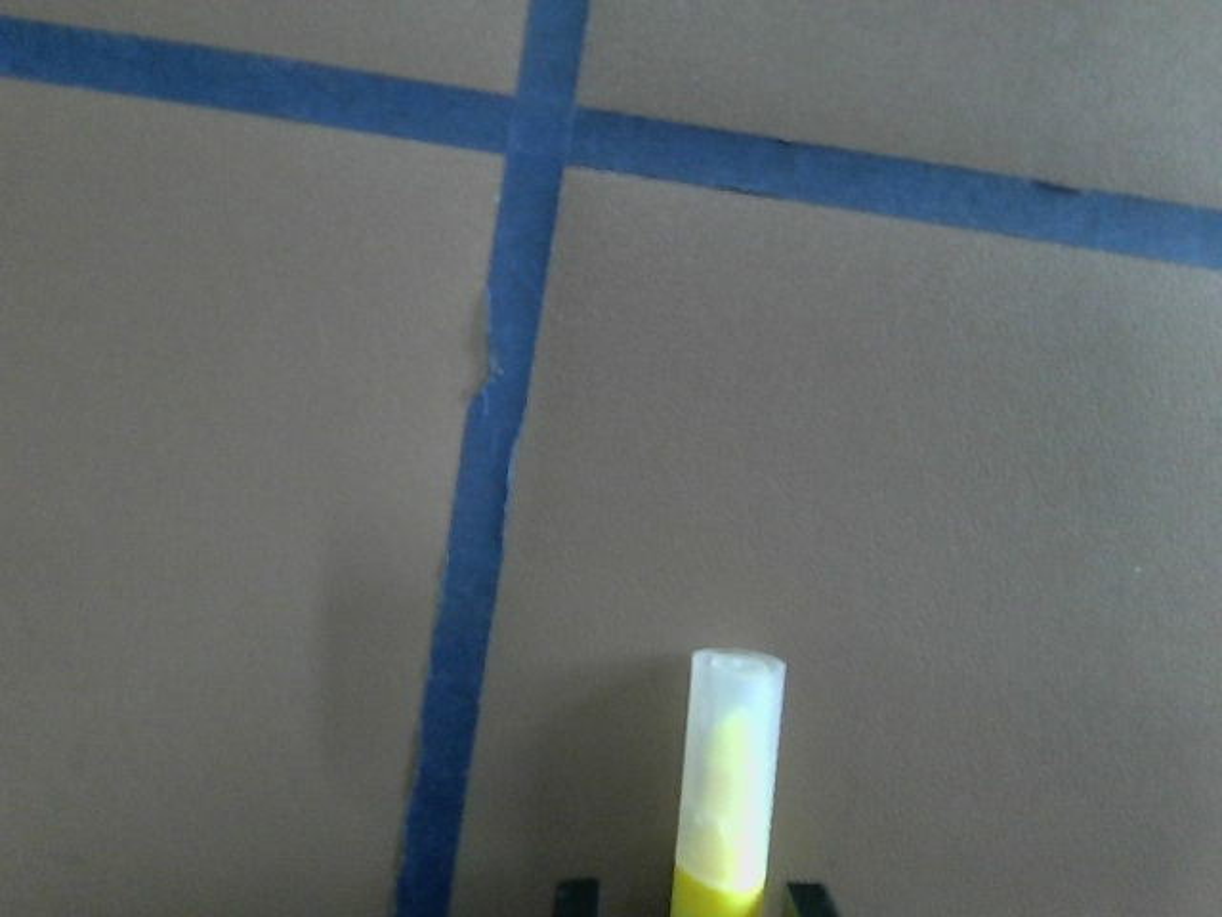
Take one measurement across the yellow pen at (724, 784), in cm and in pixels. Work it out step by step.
Real size ≈ 1.5 cm
Edge pixels: (683, 781), (772, 788)
Size in pixels = √((772 - 683)² + (788 - 781)²) = 89 px
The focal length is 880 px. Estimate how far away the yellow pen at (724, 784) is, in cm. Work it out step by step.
Distance = focal length × real size / size in pixels = 880 × 1.5 / 89 = 14.8 cm
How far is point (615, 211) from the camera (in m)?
0.153
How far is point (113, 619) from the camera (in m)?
0.155
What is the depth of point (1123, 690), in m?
0.158
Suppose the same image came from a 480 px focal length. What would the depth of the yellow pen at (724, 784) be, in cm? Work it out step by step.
Distance = focal length × real size / size in pixels = 480 × 1.5 / 89 = 8.1 cm
